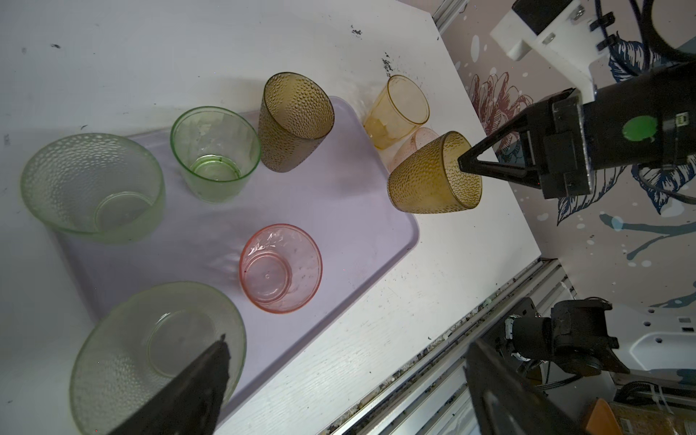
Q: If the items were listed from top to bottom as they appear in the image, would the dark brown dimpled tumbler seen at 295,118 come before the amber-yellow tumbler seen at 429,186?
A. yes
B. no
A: A
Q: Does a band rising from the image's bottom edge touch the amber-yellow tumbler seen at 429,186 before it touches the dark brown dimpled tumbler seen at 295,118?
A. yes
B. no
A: A
